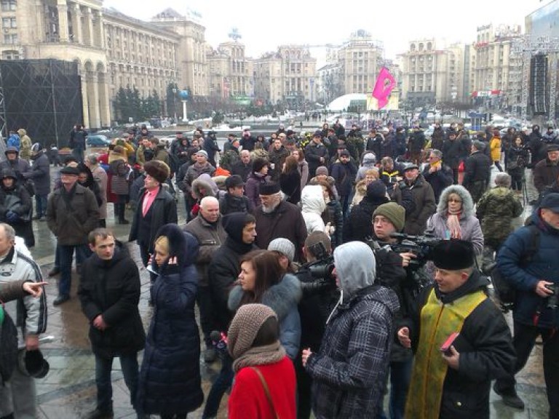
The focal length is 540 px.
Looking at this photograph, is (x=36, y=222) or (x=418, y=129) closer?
(x=36, y=222)

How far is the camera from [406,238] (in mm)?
3811

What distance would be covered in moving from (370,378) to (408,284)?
1169mm

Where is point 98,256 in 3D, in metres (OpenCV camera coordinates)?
(-1.41, 0.37, 4.20)

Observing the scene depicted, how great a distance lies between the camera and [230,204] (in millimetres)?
6156

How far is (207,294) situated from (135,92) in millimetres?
74030

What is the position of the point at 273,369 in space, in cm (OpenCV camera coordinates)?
(-3, 75, 251)

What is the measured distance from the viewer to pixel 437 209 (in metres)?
5.40

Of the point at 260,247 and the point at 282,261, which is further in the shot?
the point at 260,247

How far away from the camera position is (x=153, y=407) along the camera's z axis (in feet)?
11.9

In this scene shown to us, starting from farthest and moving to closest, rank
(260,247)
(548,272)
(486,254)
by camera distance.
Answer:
1. (486,254)
2. (260,247)
3. (548,272)

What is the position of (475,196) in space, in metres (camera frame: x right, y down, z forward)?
(3.68, -0.24, 10.06)

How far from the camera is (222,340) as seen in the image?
3.53 m

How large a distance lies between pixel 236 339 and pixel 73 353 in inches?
139

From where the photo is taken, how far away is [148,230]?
6.18m

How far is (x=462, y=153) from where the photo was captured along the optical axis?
14.0 m

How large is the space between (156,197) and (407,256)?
11.2 ft

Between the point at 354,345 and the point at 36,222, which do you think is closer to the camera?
the point at 354,345

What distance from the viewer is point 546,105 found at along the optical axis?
139 ft

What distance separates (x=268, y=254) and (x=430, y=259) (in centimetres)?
104

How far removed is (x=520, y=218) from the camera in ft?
35.4

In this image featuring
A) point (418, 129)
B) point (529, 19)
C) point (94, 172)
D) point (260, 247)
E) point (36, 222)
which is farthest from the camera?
point (529, 19)

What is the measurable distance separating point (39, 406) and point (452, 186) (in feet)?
13.9
